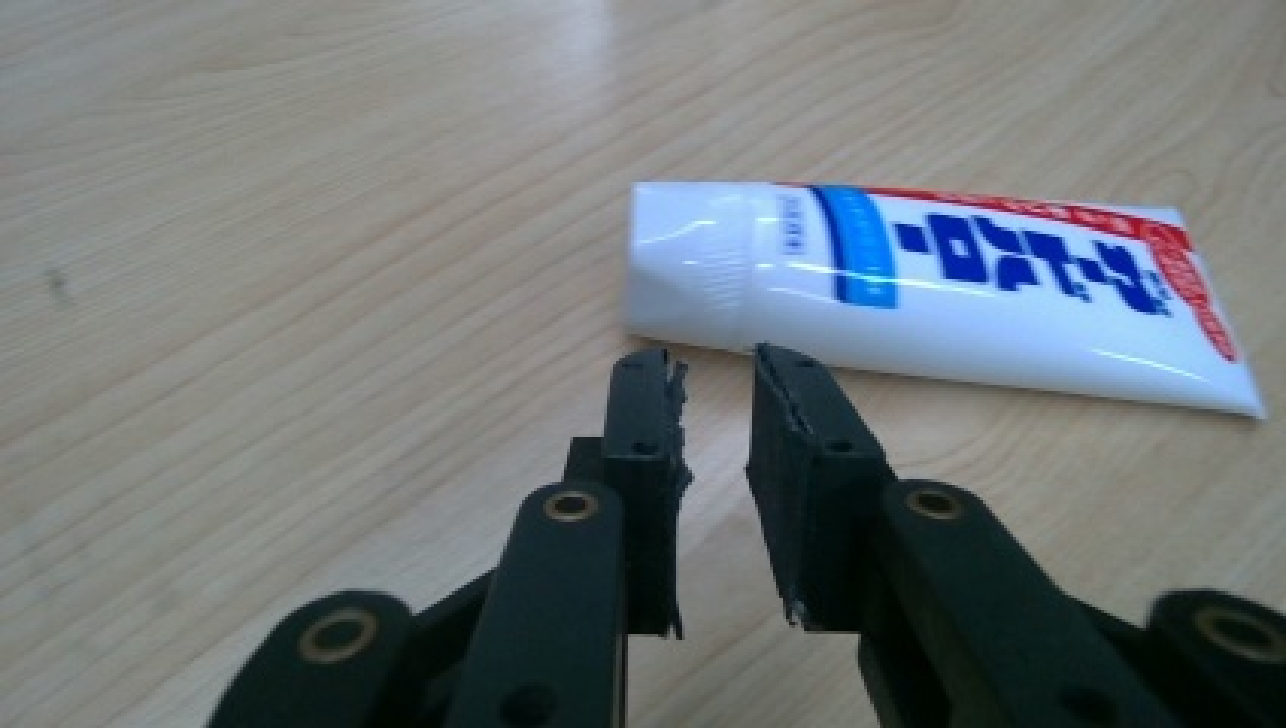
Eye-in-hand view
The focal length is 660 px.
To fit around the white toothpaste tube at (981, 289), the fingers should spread 1.7 in.
